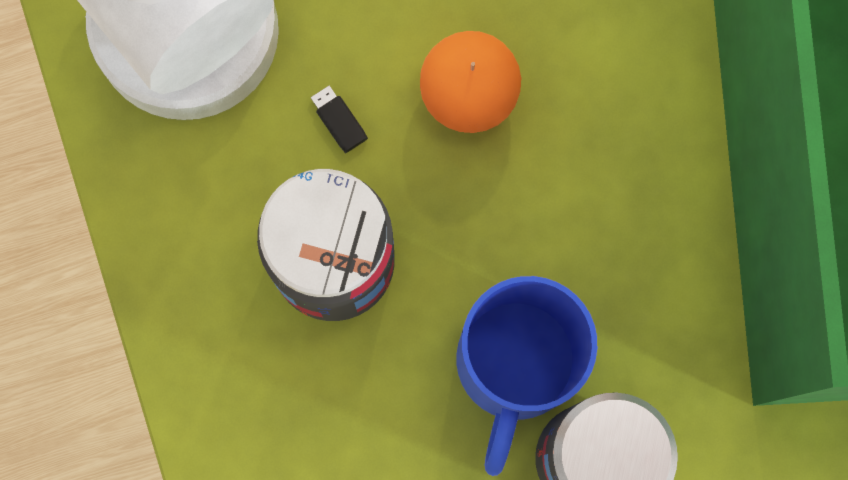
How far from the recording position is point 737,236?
2.930 feet

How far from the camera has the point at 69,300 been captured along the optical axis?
1.525m

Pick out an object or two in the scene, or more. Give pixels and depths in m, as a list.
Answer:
- plug (339,119): 0.899 m

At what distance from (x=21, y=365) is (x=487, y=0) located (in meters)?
0.809

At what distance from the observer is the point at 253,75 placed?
0.883 meters

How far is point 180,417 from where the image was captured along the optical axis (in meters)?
0.874

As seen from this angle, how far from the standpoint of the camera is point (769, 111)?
0.801 metres

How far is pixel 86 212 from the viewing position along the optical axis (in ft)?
2.936

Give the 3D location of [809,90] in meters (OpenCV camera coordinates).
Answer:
(0.199, -0.077, 0.736)

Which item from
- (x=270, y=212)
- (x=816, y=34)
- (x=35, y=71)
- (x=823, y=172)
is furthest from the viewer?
(x=35, y=71)

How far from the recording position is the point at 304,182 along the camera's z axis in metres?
0.787

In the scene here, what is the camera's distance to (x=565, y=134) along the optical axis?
90.6 cm

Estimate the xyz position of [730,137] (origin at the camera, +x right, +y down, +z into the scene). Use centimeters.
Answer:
(19.3, -6.5, 89.7)

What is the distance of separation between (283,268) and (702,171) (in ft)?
0.946

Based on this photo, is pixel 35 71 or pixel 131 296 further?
pixel 35 71

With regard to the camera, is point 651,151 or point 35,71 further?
point 35,71

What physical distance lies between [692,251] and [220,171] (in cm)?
30.2

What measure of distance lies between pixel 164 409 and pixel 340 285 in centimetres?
16.9
